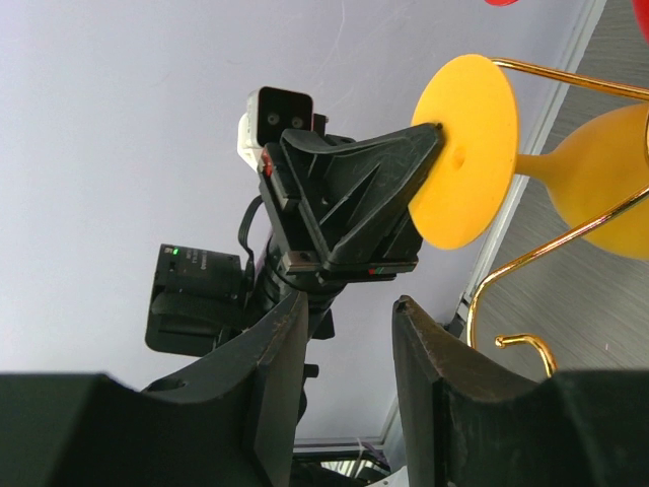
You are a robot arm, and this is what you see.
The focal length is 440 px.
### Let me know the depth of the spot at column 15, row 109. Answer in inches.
about 19.8 in

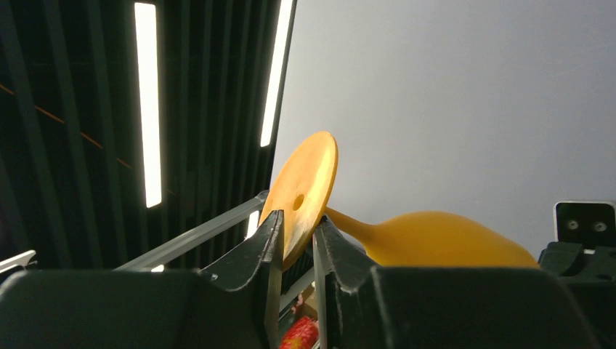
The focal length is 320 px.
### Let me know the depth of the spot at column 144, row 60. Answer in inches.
about 61.5 in

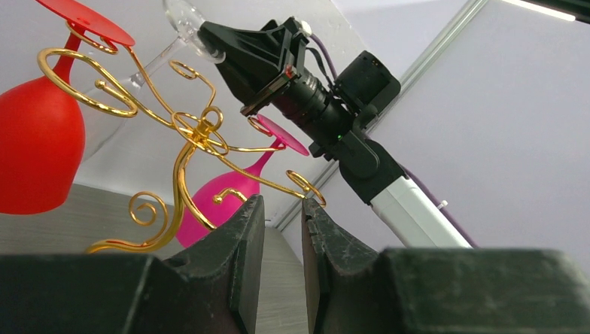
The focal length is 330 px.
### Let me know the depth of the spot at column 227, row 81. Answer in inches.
about 12.9 in

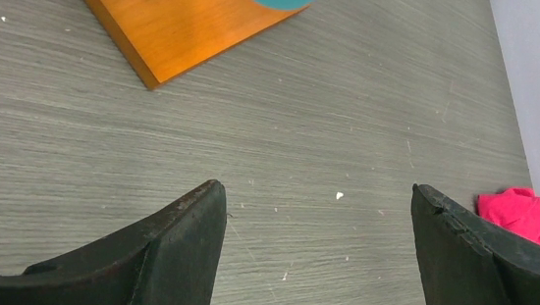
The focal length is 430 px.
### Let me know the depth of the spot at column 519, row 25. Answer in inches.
about 31.9 in

